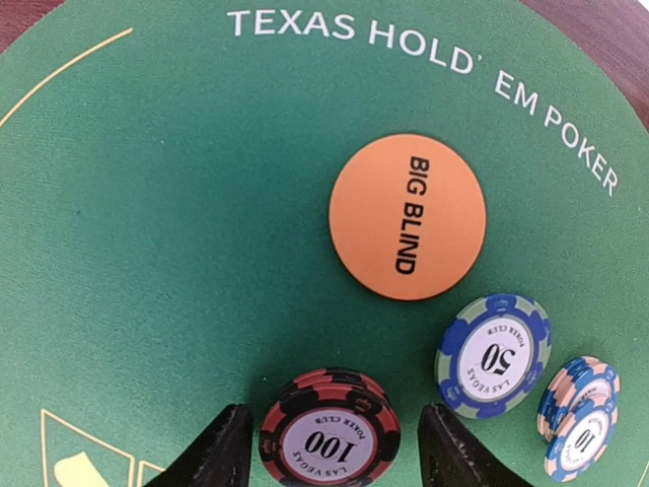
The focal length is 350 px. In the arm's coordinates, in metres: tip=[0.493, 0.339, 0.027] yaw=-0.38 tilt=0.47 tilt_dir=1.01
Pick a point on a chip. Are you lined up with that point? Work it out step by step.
Chip: pixel (497, 344)
Going straight down, the gripper lands at: (335, 425)
Gap right in the picture: about 0.048 m
Gap up in the picture: about 0.023 m
Picture right, in the arm's axes = (cos(yaw), sin(yaw)) = (cos(-0.38), sin(-0.38)) = (0.929, -0.371)
Picture up, in the arm's axes = (-sin(yaw), cos(yaw)) = (0.371, 0.929)
Move = gap right * picture right + gap up * picture up = 0.048 * (0.929, -0.371) + 0.023 * (0.371, 0.929) = (0.053, 0.004) m
New position = tip + move = (0.493, 0.339) + (0.053, 0.004) = (0.546, 0.343) m
Length of the move = sqrt(0.053^2 + 0.004^2) = 0.053 m
Lined up (within 0.02 m)? 0.053 >= 0.02, so no
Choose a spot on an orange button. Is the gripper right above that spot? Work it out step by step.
Orange button: pixel (409, 213)
Going straight down, the gripper lands at: (335, 425)
Gap right in the picture: about 0.023 m
Gap up in the picture: about 0.062 m
Picture right, in the arm's axes = (cos(yaw), sin(yaw)) = (cos(-0.38), sin(-0.38)) = (0.929, -0.371)
Picture up, in the arm's axes = (-sin(yaw), cos(yaw)) = (0.371, 0.929)
Move = gap right * picture right + gap up * picture up = 0.023 * (0.929, -0.371) + 0.062 * (0.371, 0.929) = (0.044, 0.049) m
New position = tip + move = (0.493, 0.339) + (0.044, 0.049) = (0.537, 0.388) m
Length of the move = sqrt(0.044^2 + 0.049^2) = 0.066 m
Lined up (within 0.02 m)? 0.066 >= 0.02, so no
